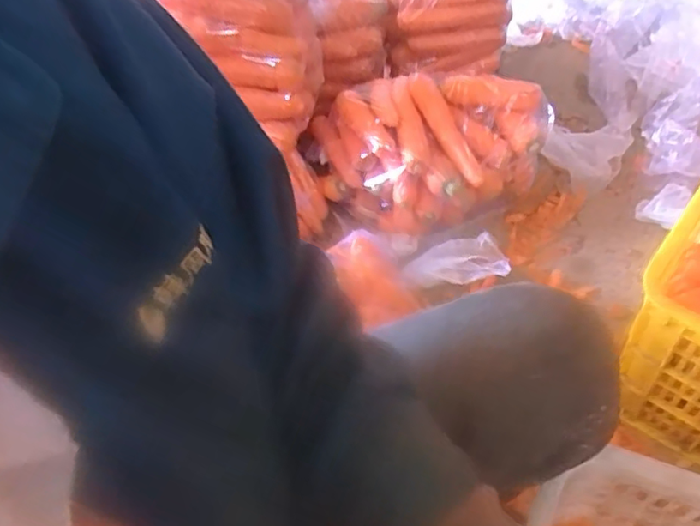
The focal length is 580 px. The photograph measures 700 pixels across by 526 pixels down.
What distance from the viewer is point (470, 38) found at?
47.67 inches

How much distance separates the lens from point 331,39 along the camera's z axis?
3.810 feet

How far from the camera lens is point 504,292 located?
0.453 m

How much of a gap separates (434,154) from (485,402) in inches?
26.18

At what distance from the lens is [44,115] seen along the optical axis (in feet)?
0.608

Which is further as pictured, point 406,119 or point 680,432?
point 406,119

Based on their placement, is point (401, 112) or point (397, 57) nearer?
point (401, 112)

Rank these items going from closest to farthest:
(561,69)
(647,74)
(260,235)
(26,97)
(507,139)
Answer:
1. (26,97)
2. (260,235)
3. (507,139)
4. (647,74)
5. (561,69)

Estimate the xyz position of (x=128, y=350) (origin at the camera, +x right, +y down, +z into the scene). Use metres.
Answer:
(-0.076, 0.031, 0.205)

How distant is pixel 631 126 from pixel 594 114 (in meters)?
0.086

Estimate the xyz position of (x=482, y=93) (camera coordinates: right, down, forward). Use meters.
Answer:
(0.228, -0.283, 1.013)

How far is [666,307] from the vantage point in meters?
0.601

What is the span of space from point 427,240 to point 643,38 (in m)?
0.610

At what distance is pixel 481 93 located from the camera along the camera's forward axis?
3.333 feet

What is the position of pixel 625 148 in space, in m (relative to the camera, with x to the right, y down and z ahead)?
(0.543, -0.223, 1.139)

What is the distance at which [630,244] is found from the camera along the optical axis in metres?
1.004

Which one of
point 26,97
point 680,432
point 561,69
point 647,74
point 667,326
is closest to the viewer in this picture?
point 26,97

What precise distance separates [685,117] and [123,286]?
98.0 cm

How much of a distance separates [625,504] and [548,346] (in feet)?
0.853

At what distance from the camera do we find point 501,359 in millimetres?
413

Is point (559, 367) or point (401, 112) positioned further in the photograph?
point (401, 112)

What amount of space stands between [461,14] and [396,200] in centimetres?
41.8

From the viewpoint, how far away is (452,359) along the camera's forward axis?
0.421m
